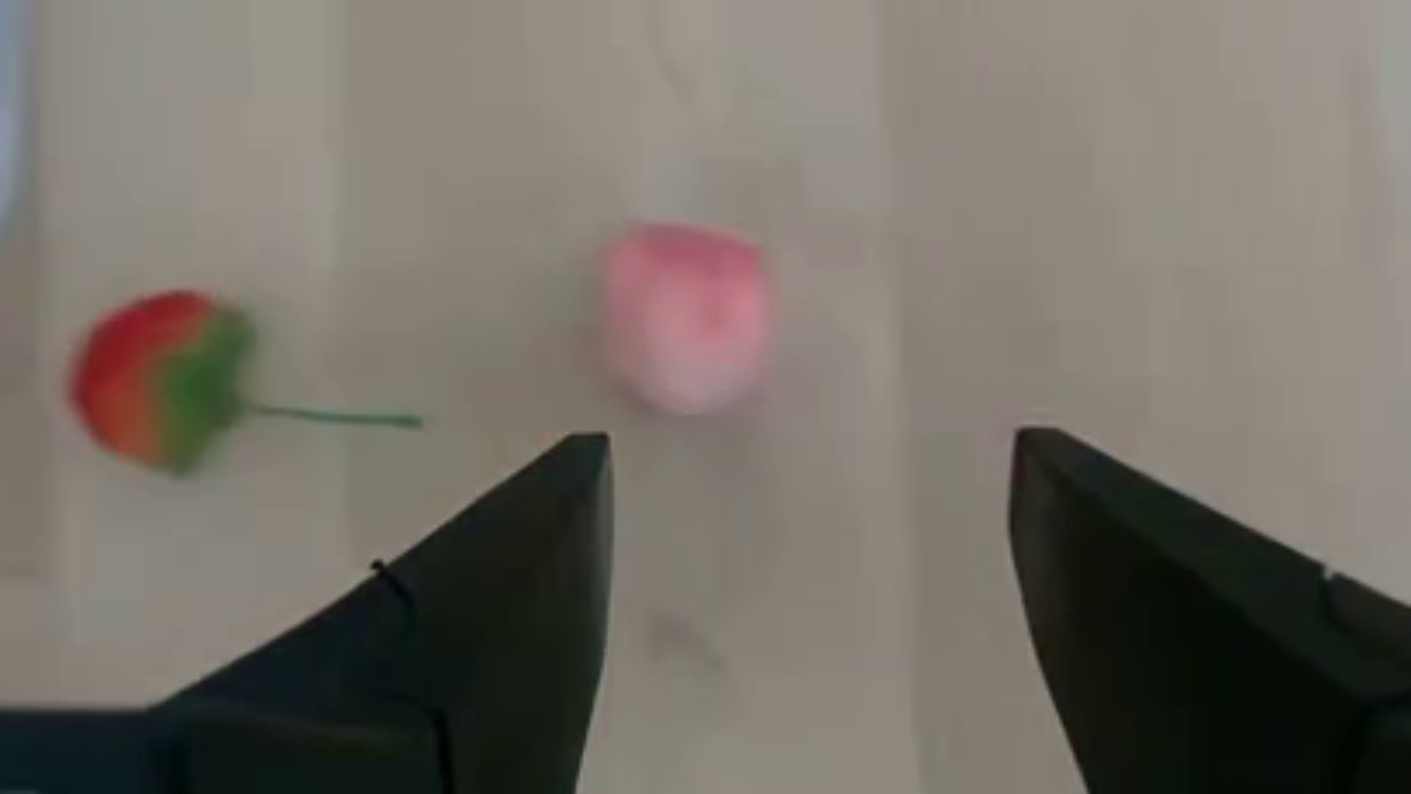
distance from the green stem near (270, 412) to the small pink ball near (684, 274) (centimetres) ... 7.2
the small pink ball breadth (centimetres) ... 2.6
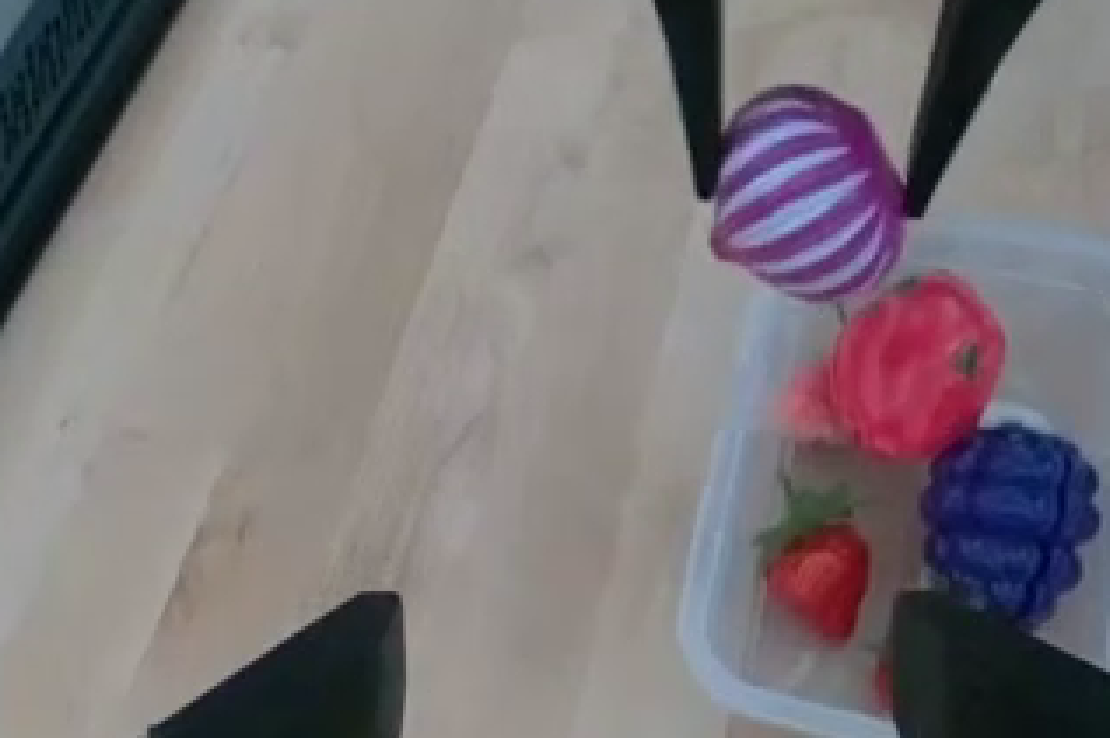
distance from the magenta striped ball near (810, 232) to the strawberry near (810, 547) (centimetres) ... 10.6
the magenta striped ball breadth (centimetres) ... 4.3
